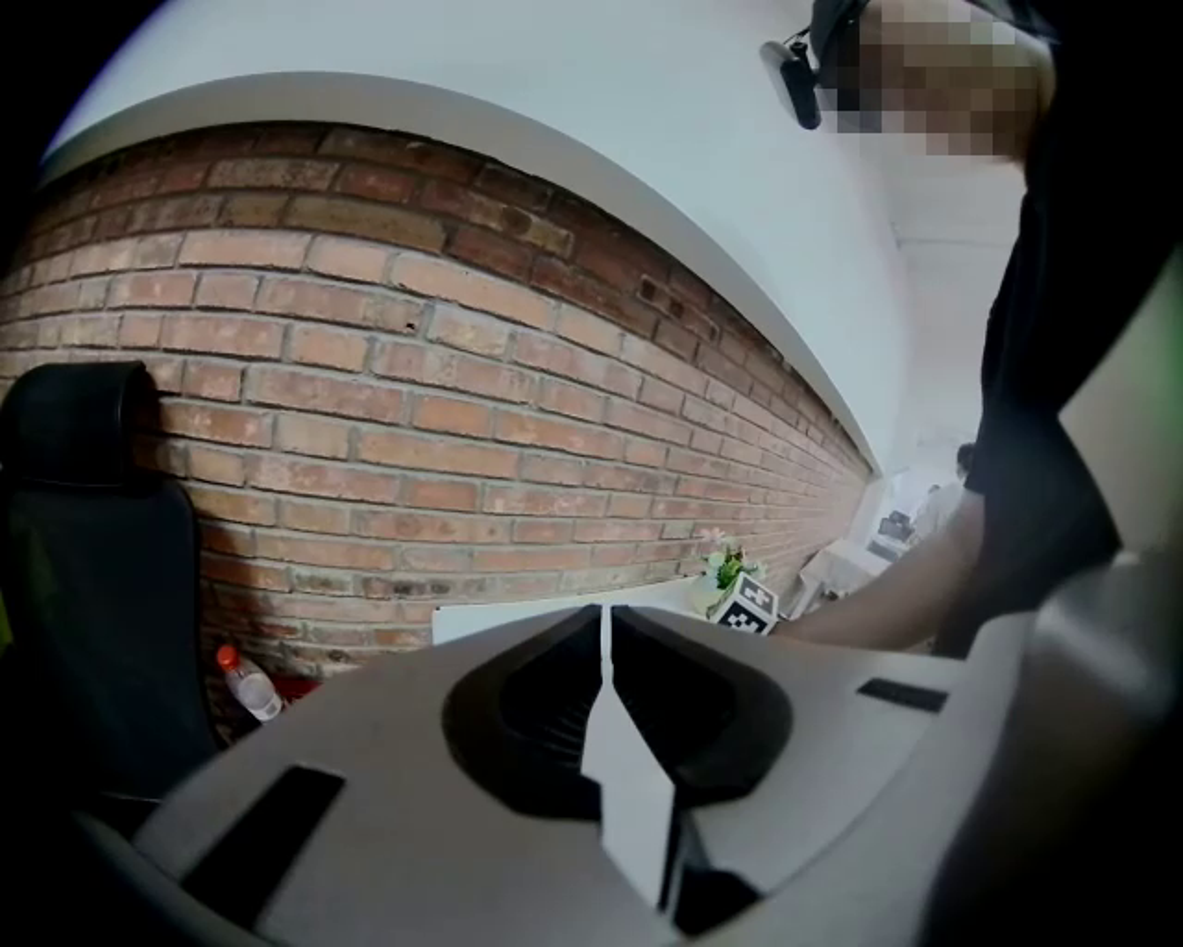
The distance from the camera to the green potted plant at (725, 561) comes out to 578mm.
